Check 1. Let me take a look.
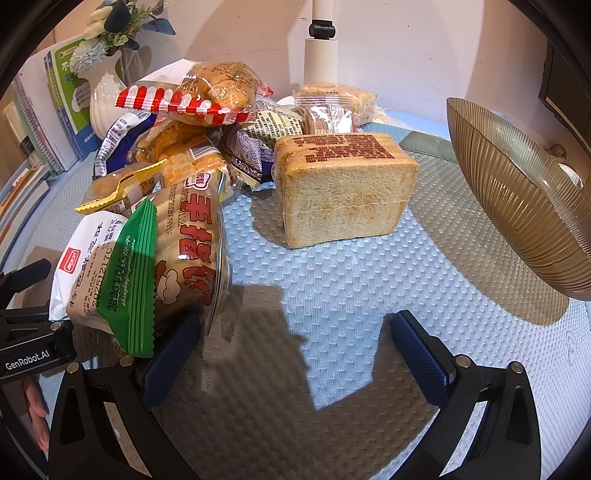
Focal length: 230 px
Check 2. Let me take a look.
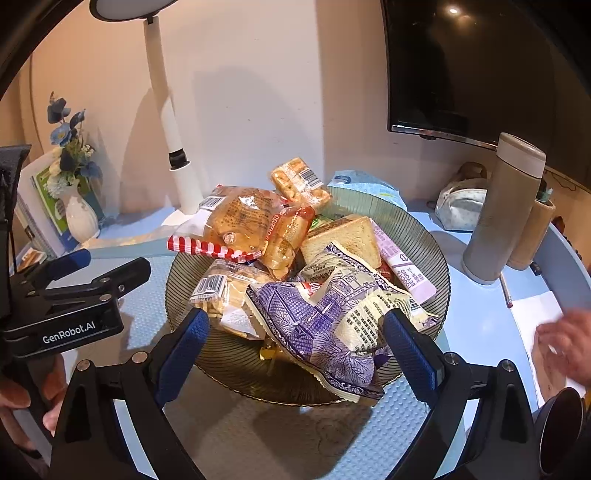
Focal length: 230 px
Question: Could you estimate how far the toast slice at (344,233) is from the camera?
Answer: 212 mm.

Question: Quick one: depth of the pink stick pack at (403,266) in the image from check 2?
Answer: 201 mm.

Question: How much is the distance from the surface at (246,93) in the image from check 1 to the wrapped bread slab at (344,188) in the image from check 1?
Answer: 100 mm.

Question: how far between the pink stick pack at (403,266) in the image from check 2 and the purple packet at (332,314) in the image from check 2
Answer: 121 mm.

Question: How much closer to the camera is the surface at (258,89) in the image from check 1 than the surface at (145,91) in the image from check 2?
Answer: 166 mm.

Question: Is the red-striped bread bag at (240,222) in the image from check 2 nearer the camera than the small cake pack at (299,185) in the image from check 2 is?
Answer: Yes.

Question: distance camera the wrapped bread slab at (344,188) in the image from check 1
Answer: 108 mm.

